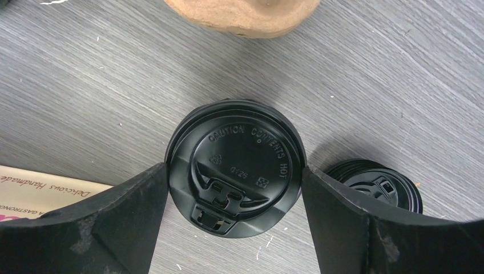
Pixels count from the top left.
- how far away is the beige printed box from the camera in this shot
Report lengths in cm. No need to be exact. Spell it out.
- twenty-six centimetres
